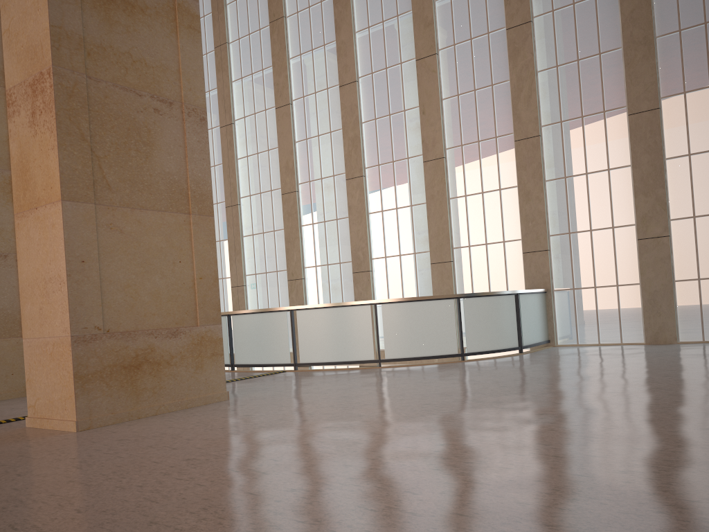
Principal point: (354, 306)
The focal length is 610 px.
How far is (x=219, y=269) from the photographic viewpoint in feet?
89.9

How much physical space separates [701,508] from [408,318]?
1179 cm

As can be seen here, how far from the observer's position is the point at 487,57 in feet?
64.7

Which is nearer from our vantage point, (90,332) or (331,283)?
(90,332)

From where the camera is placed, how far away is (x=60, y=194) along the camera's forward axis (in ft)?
30.5

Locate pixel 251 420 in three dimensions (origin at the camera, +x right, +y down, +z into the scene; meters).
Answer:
(-1.53, 1.71, 9.15)

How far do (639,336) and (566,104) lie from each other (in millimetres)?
7165

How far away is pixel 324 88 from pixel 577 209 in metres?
11.0

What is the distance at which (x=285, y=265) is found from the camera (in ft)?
82.3

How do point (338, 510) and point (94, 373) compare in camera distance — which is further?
point (94, 373)

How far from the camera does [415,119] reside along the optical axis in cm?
2131

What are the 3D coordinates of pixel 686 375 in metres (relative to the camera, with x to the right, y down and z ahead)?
(5.71, 1.20, 10.55)

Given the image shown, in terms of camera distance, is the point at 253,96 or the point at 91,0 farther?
the point at 253,96

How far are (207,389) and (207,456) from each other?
4.55 meters

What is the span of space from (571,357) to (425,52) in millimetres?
11755

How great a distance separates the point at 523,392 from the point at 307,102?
57.7 feet

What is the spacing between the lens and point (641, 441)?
20.3 feet

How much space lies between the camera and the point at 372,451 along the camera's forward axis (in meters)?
6.59

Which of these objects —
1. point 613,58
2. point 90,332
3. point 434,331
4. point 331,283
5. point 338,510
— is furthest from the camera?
point 331,283

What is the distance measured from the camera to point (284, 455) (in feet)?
22.1

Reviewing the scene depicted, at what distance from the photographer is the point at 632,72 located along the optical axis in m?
17.1

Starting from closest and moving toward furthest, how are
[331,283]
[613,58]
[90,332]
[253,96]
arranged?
[90,332], [613,58], [331,283], [253,96]

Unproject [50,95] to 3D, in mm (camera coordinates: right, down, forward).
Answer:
(-4659, -3228, 9381)
